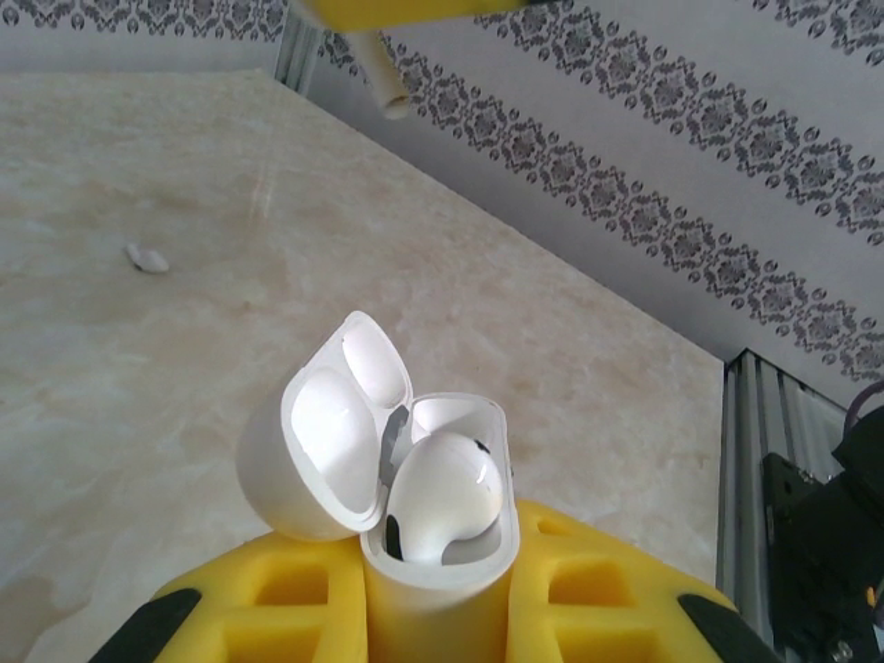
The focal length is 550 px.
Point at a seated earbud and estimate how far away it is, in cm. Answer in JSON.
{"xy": [445, 489], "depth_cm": 7.0}
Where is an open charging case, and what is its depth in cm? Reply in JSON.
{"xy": [439, 587], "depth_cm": 6.4}
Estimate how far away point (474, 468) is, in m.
0.070
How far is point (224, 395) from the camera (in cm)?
31.1
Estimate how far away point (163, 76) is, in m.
0.606
